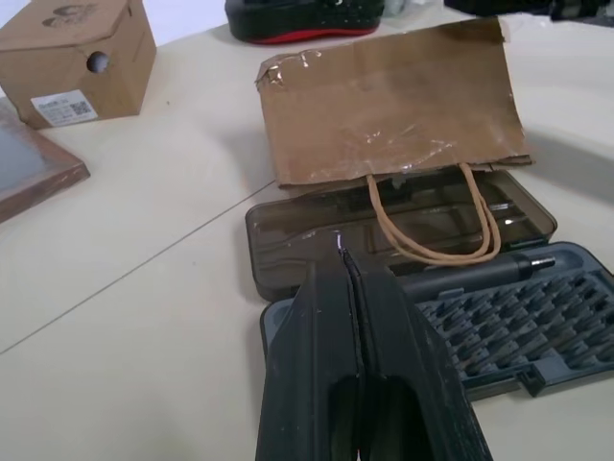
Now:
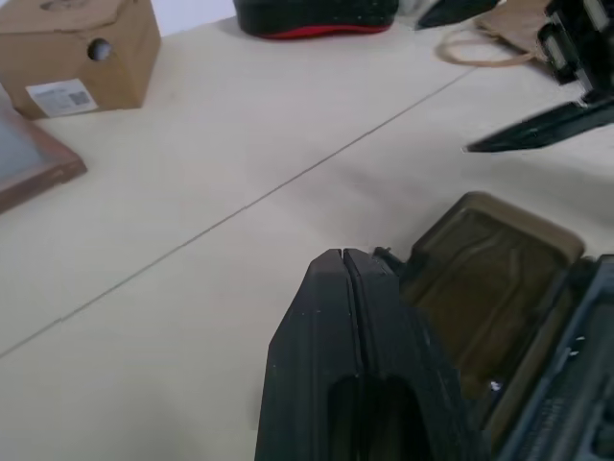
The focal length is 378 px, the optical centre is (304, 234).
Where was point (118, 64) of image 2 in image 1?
[116, 75]
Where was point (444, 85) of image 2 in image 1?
hidden
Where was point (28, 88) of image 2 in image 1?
[33, 100]
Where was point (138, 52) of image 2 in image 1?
[135, 62]
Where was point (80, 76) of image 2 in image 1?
[80, 87]
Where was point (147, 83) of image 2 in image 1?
[144, 91]
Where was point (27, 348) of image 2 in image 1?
[40, 335]
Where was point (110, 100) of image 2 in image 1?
[109, 109]
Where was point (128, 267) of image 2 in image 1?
[129, 261]
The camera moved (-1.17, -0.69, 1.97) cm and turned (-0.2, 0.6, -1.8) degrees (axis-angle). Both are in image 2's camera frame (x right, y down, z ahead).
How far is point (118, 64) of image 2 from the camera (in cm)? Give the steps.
In image 1: (116, 75)
Lens distortion: small
With the camera's turn undone = (116, 75) rotated by (0.2, -0.6, 1.8) degrees = (116, 67)
Shift in y = 67 - 64 = 3 px, too small to triangulate
Estimated depth ~ 35.7 cm
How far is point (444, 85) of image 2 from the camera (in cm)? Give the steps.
In image 1: hidden, so can't triangulate
Estimated depth ~ 41.6 cm
